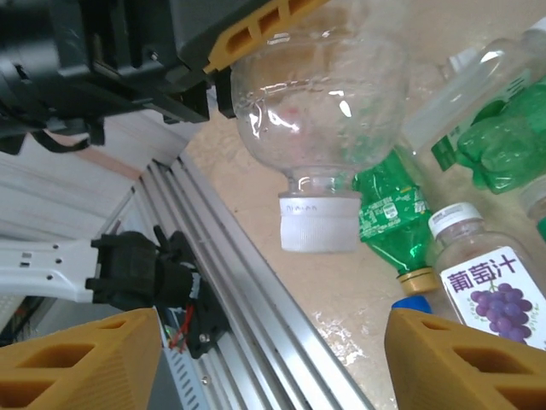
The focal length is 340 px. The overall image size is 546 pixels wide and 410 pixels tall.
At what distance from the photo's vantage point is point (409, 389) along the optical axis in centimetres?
7.8

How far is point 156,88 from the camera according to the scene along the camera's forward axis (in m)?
0.115

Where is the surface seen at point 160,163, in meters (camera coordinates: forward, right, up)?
(0.704, -0.231, 0.082)

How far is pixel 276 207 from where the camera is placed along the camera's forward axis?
44.9 cm

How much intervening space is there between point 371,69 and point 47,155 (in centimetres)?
65.1

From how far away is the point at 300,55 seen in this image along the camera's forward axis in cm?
11.2

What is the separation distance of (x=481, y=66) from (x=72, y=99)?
1.013 feet

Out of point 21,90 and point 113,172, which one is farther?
point 113,172

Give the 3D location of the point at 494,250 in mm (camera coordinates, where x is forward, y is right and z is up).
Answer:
(247, 166, -35)

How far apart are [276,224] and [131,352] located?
0.365 metres

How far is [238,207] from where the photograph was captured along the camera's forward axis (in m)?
0.494

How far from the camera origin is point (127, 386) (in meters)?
0.075

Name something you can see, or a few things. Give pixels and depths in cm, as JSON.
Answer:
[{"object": "white cap", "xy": [320, 224], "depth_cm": 12.0}]

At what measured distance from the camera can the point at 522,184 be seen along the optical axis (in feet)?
0.839

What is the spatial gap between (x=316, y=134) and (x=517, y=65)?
0.814 feet

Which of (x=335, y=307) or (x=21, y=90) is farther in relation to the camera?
(x=335, y=307)

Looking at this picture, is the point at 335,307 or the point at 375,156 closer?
the point at 375,156

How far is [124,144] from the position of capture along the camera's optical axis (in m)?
0.655
